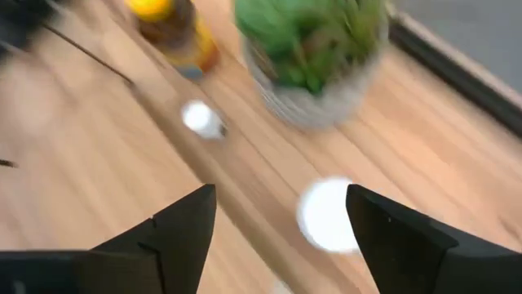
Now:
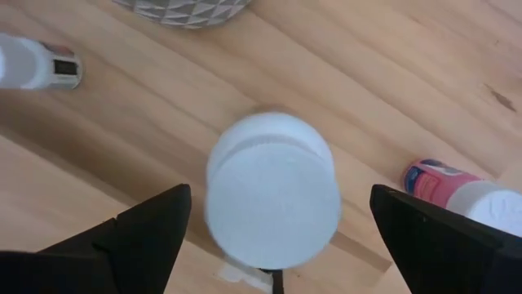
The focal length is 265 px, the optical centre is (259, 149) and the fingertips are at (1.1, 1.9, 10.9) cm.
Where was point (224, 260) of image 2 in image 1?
[278, 277]
